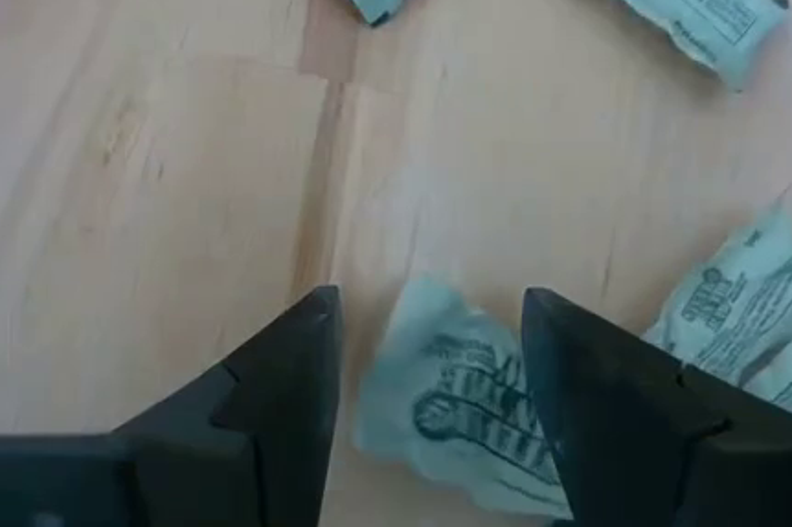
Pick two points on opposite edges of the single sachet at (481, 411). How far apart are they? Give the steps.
Real span ≈ 2.9 cm
Edge pixels: (448, 484), (517, 336)
Span in pixels = sqrt((517 - 448)^2 + (484 - 336)^2) = 163 px
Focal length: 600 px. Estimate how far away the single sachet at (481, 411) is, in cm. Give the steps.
Depth = focal length * real span / span in pixels = 600 * 2.9 / 163 = 10.7 cm
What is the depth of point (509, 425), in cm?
10.8
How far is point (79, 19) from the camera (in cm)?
11.0
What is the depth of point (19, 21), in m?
0.109
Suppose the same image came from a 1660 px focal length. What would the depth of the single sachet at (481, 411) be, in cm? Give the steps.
Depth = focal length * real span / span in pixels = 1660 * 2.9 / 163 = 29.5 cm
